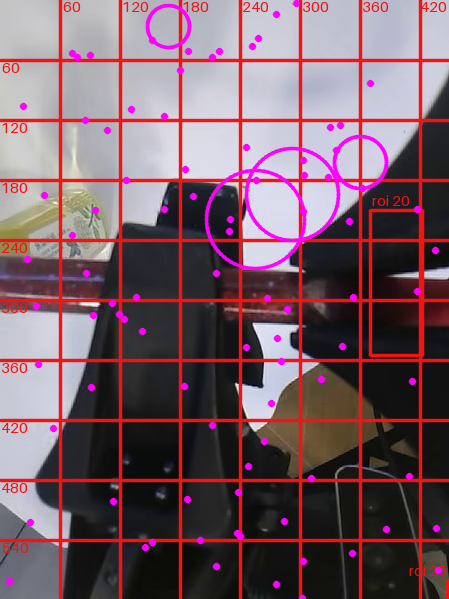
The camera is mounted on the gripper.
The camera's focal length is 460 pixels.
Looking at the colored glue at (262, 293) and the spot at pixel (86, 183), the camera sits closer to the colored glue at (262, 293).
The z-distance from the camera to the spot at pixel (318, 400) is 132.4 cm.
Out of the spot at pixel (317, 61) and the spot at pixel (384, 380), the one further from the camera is the spot at pixel (317, 61).
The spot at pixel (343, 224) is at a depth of 9.0 cm.
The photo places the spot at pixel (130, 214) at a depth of 43.1 cm.
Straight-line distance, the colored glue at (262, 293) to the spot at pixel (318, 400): 129.9 cm.
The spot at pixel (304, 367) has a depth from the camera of 46.8 cm.
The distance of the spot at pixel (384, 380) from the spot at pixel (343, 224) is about 3.1 cm.
